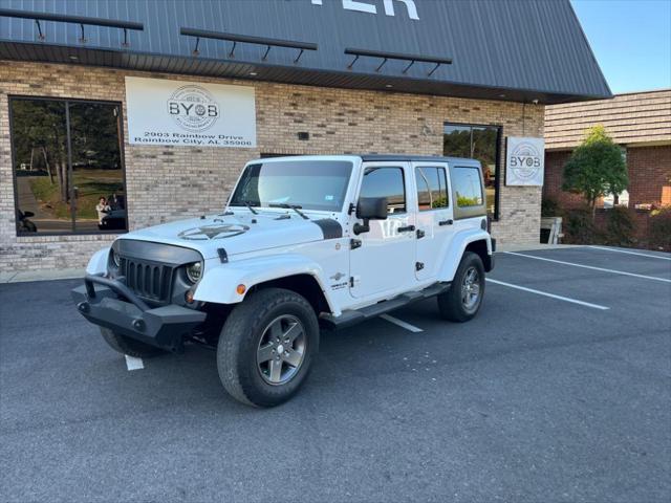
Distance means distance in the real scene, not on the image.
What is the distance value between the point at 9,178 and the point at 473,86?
9387mm

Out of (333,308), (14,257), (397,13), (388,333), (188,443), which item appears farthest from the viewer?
(397,13)

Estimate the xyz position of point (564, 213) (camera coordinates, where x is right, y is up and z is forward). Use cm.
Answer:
(759, 127, 1717)

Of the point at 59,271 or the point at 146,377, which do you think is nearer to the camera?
the point at 146,377

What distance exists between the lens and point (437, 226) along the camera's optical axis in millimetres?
5805

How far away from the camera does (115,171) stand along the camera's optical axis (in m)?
9.90

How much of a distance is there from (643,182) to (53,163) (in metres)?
19.2

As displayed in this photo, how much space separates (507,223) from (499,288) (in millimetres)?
6092

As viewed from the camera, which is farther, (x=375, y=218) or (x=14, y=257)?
(x=14, y=257)

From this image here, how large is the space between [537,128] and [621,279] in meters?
6.03

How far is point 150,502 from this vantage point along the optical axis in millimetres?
2777

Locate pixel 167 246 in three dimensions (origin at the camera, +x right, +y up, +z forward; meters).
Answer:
(-1.25, 0.03, 3.84)

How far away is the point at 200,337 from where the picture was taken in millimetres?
3986

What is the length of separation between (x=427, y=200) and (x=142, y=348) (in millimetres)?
3253

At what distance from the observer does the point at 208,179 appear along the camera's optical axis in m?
10.4

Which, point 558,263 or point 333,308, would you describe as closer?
point 333,308

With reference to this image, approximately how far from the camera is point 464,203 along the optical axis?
6375 millimetres

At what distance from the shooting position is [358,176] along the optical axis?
472cm

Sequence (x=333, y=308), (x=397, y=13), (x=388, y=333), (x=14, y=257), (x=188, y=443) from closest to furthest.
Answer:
(x=188, y=443) → (x=333, y=308) → (x=388, y=333) → (x=14, y=257) → (x=397, y=13)

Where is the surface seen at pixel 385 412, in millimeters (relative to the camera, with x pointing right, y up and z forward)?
(371, -1197, 3855)

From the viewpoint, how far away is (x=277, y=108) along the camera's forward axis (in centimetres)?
1093

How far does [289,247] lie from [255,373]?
1.00 m

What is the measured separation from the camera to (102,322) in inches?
153
